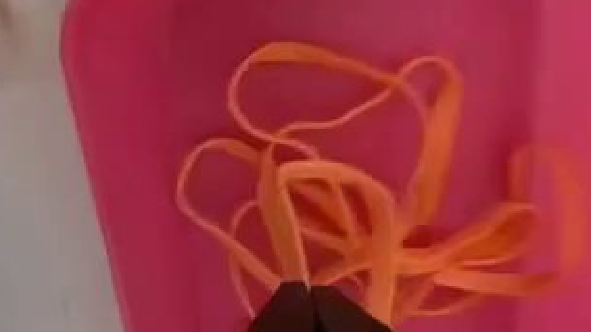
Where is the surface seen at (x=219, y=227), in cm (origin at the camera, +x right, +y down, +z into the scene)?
(-2.4, 1.9, 19.4)

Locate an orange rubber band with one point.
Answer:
(298,202)

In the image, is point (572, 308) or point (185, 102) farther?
point (572, 308)

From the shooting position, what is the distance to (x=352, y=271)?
0.627 ft

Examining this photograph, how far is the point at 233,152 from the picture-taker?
0.187m

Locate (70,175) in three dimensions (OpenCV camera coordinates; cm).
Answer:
(-7.0, 0.3, 18.9)

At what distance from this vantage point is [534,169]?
0.643 feet

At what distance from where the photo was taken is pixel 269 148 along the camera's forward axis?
0.185m

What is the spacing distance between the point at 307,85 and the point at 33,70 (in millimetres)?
80

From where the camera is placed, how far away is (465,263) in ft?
0.650

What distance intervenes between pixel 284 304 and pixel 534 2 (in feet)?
0.419

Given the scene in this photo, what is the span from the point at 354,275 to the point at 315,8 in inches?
3.15

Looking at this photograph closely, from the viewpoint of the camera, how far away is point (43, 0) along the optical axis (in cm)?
17.2

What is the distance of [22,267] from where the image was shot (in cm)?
19.8

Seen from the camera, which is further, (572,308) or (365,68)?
(572,308)

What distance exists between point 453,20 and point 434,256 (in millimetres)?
70

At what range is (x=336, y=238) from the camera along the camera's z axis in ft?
0.624
